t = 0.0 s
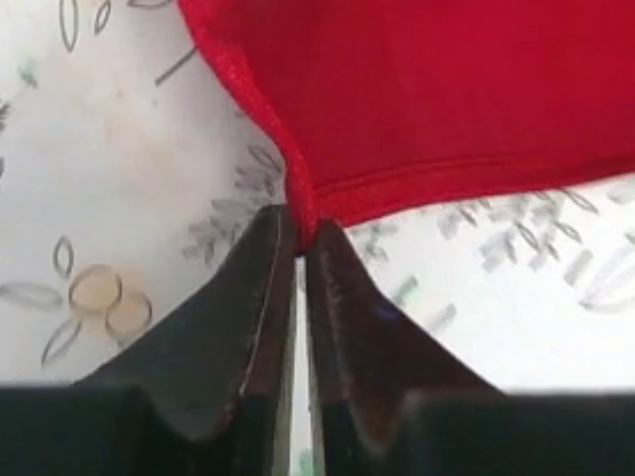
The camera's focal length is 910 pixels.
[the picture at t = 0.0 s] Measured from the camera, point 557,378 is 20 cm away.
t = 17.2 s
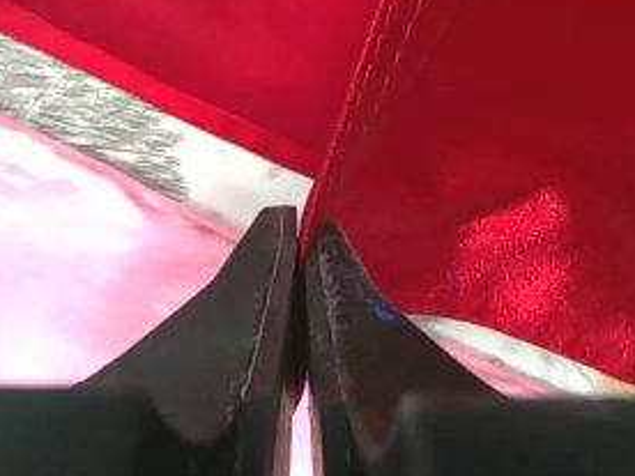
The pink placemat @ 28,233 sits 23 cm from the camera.
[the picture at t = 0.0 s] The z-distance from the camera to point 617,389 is 21 cm.
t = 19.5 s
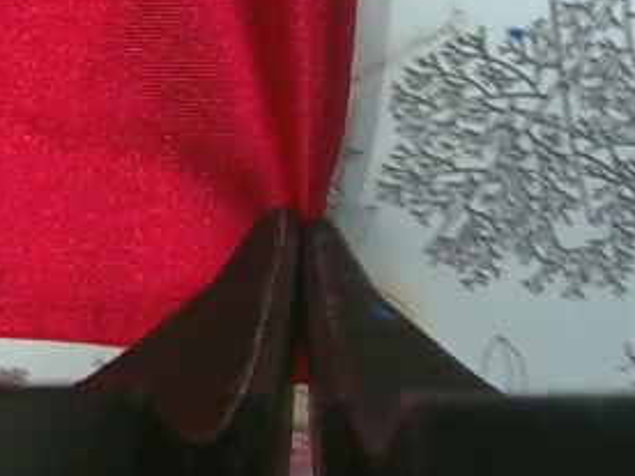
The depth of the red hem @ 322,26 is 14 cm.
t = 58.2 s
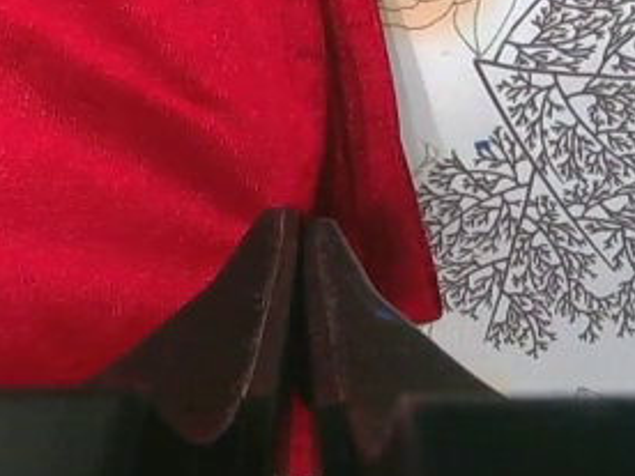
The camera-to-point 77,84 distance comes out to 16 cm.
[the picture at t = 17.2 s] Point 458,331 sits 24 cm from the camera.
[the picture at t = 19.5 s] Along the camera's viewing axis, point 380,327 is 10 cm out.
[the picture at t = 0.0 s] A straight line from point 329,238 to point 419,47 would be 5 cm long.
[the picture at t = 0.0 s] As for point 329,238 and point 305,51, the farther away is point 305,51.
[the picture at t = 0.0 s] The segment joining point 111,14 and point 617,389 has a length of 14 cm.
